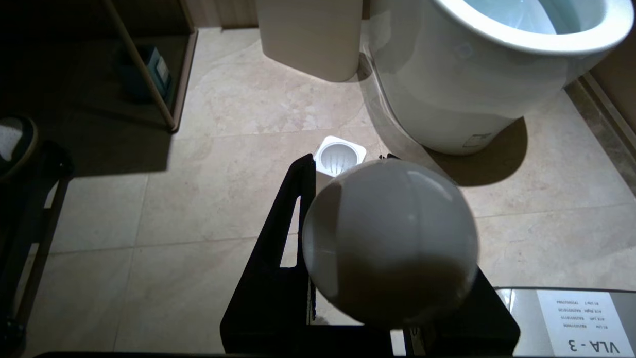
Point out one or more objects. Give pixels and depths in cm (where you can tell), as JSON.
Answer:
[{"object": "floor", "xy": [196, 210], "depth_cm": 80.9}, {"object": "brush", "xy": [389, 241]}]

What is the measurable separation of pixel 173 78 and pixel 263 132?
358mm

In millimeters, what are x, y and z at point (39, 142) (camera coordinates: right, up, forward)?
(-658, 86, 787)

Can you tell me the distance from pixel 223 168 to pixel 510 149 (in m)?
0.77

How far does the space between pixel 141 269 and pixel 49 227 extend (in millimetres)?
268

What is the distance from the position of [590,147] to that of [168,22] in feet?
4.46

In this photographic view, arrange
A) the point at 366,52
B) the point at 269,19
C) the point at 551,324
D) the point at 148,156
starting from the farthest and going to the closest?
the point at 366,52
the point at 269,19
the point at 148,156
the point at 551,324

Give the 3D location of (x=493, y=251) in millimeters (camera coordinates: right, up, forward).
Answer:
(399, -163, 748)

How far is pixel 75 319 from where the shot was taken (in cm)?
68.2

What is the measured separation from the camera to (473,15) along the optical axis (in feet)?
1.79

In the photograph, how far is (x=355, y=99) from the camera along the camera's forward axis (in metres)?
1.00

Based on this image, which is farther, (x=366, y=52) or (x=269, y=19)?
(x=366, y=52)

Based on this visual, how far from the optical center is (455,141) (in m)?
0.83

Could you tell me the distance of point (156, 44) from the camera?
1.13 metres

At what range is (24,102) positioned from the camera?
3.319 feet

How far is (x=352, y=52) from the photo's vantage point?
96.3 cm

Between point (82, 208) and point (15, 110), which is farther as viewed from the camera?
point (15, 110)

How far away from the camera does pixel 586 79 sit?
93.9 centimetres
